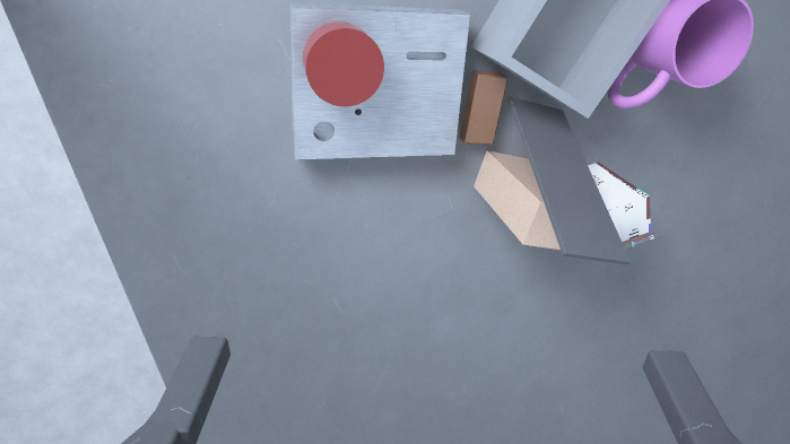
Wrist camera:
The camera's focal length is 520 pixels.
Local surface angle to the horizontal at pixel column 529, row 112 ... 65°
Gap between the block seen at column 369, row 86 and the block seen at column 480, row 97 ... 1.3 cm
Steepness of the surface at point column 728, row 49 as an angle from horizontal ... 90°
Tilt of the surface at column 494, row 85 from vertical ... 90°
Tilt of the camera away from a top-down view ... 32°
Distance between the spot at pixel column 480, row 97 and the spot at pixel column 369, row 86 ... 11.7 cm
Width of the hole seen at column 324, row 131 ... 1.7 cm
